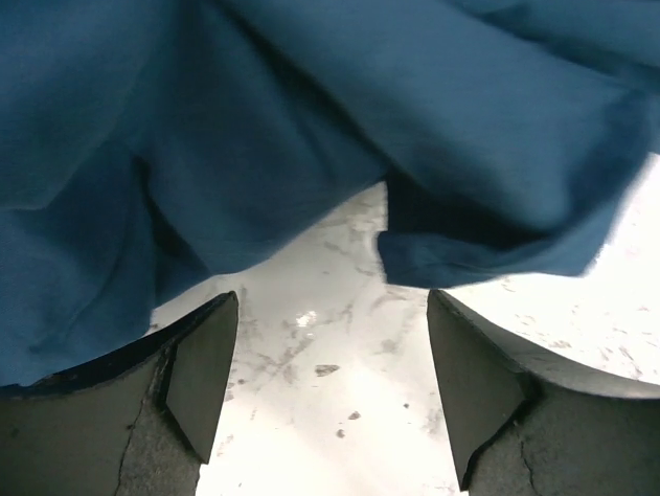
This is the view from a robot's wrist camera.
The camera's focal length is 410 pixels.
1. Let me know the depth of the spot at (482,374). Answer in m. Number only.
0.094
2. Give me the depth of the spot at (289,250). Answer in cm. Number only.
16.5
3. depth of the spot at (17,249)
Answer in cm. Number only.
12.4
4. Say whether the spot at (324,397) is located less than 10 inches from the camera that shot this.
yes
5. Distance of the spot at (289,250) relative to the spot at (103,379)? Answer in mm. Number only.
98
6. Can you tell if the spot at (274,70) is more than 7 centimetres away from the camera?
yes
